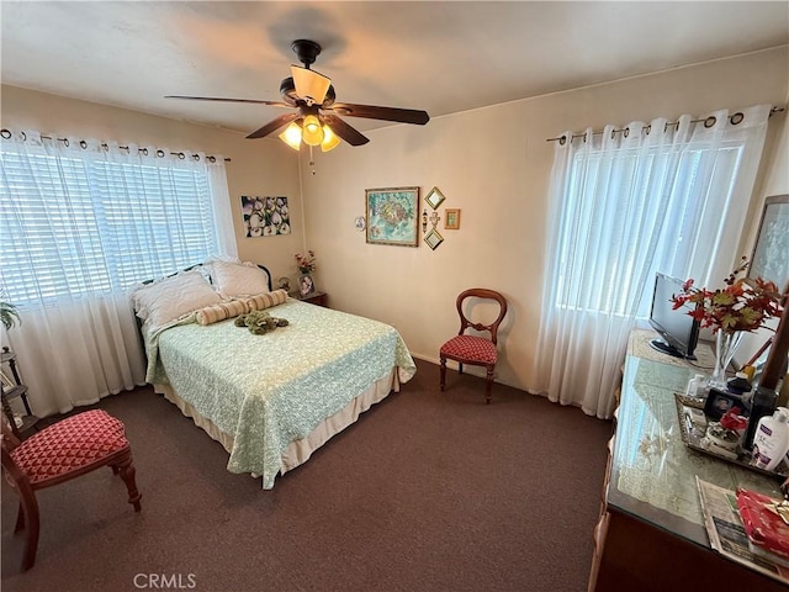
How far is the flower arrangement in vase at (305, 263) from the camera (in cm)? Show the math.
Edges: (308, 250), (308, 274)
Physical size ~ 32.4 cm
Size in pixels = 274 - 250 = 24 px
Focal length ~ 320 px
Depth = focal length * physical size / size in pixels = 320 * 32.4 / 24 = 432.0 cm
